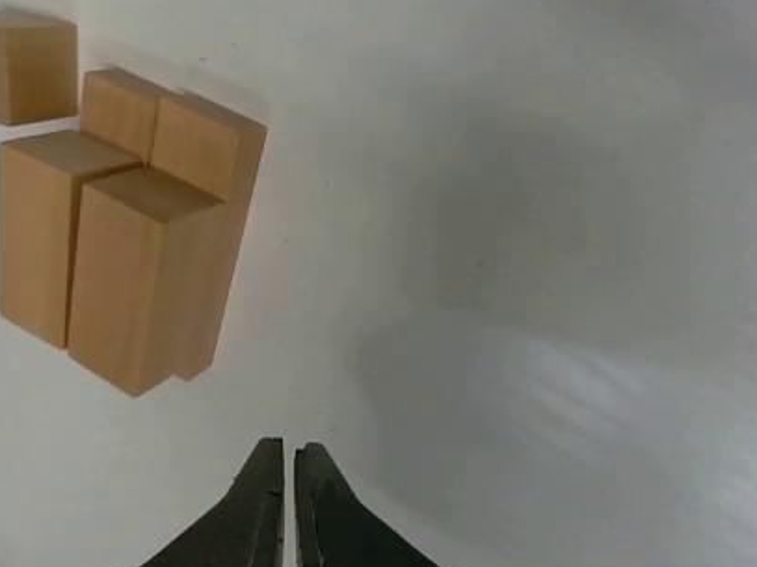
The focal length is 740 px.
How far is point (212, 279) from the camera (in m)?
0.195
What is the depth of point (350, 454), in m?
0.208
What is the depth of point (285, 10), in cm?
16.8
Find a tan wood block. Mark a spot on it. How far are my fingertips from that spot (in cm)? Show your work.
Where the fingertips would meet: at (288, 455), depth ~ 14.9 cm
Tan wood block: at (121, 103), depth ~ 18.5 cm
Forward = object depth - fingertip depth = 18.5 - 14.9 = 3.6 cm
Right of the fingertips ~ -4.3 cm
Down from the fingertips ~ -8.4 cm
Distance = sqrt(forward**2 + right**2 + down**2) = sqrt(3.6**2 + (-4.3)**2 + (-8.4)**2) = 10.1 cm
